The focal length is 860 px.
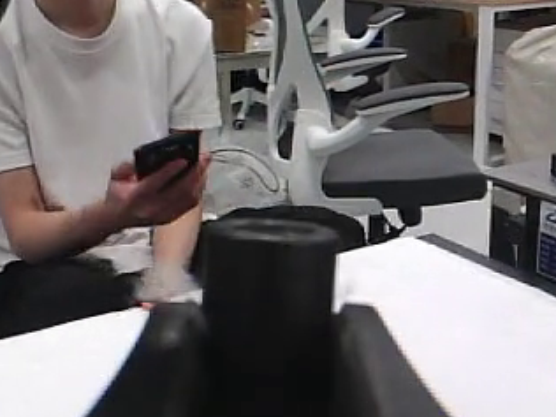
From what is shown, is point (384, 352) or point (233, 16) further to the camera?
point (233, 16)

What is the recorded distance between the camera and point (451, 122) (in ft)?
11.907

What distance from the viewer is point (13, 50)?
0.997 metres

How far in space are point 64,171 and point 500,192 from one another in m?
0.539

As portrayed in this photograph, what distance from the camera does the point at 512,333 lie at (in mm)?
625

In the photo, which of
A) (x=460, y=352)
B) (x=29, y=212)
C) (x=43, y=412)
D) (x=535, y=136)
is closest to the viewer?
(x=43, y=412)

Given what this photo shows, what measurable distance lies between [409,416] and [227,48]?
228.7cm

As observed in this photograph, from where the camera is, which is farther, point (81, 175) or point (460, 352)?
point (81, 175)

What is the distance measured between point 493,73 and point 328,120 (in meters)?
1.585

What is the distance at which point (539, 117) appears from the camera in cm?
316.1

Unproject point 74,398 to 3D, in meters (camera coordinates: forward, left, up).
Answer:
(0.550, 0.128, -0.119)

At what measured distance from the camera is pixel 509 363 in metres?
0.584

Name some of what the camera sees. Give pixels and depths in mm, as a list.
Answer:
- sleeve (268, 324): 107 mm

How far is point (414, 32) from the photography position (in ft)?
11.868

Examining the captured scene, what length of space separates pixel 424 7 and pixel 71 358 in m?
3.200

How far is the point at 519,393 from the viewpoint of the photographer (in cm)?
54.8

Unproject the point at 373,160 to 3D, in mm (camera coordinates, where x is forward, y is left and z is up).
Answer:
(2178, -245, 122)

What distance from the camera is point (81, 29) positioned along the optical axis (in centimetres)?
100.2
